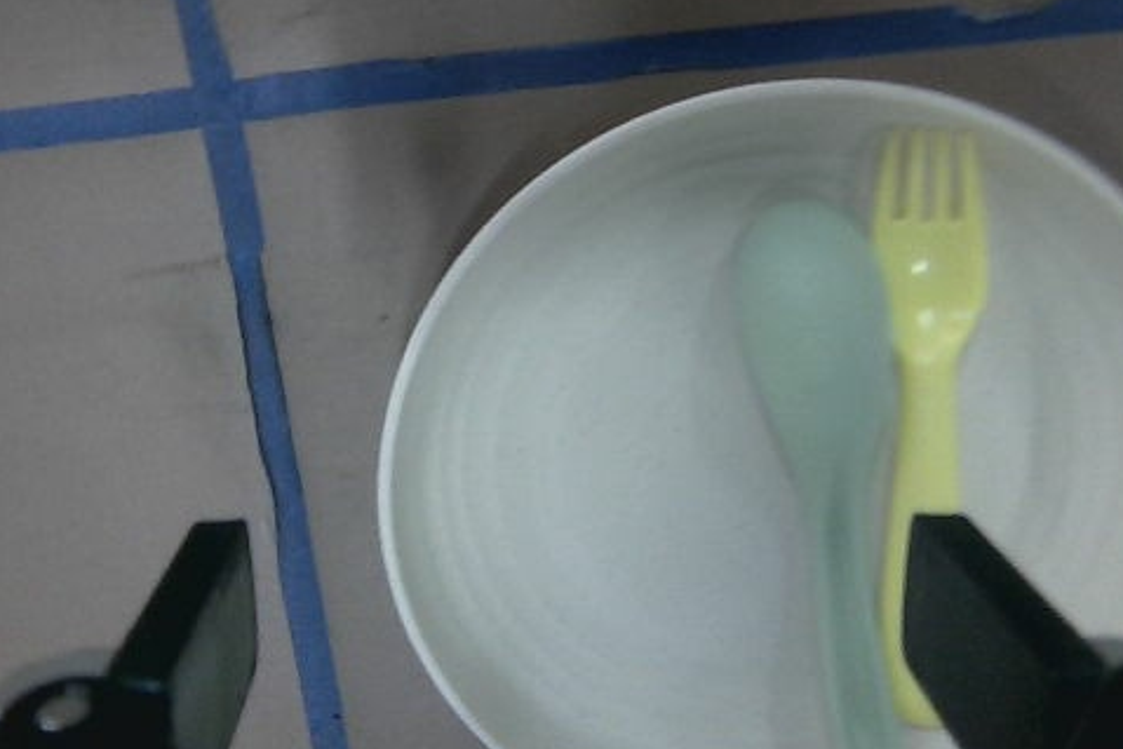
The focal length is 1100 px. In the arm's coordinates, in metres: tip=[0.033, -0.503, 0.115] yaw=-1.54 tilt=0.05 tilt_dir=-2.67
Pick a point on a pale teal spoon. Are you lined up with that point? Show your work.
Pale teal spoon: pixel (811, 299)
Going straight down, the gripper lands at: (546, 324)
Gap right in the image ≈ 0.065 m
Gap up in the image ≈ 0.005 m
Image right, in the arm's axes = (cos(yaw), sin(yaw)) = (cos(-1.54), sin(-1.54)) = (0.031, -1.000)
Image up, in the arm's axes = (-sin(yaw), cos(yaw)) = (1.000, 0.031)
Move = gap right × image right + gap up × image up = 0.065 × (0.031, -1.000) + 0.005 × (1.000, 0.031) = (0.007, -0.065) m
New position = tip + move = (0.033, -0.503) + (0.007, -0.065) = (0.040, -0.568) m
Length of the move = √(0.007² + (-0.065)²) = 0.065 m
Lined up (within 0.02 m)? 0.065 ≥ 0.02, so no
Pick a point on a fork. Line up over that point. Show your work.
Fork: pixel (931, 200)
Going straight down, the gripper lands at: (546, 324)
Gap right in the image ≈ 0.087 m
Gap up in the image ≈ 0.031 m
Image right, in the arm's axes = (cos(yaw), sin(yaw)) = (cos(-1.54), sin(-1.54)) = (0.031, -1.000)
Image up, in the arm's axes = (-sin(yaw), cos(yaw)) = (1.000, 0.031)
Move = gap right × image right + gap up × image up = 0.087 × (0.031, -1.000) + 0.031 × (1.000, 0.031) = (0.034, -0.086) m
New position = tip + move = (0.033, -0.503) + (0.034, -0.086) = (0.067, -0.589) m
Length of the move = √(0.034² + (-0.086)²) = 0.092 m
Lined up before moving (within 0.02 m)? 0.092 ≥ 0.02, so no
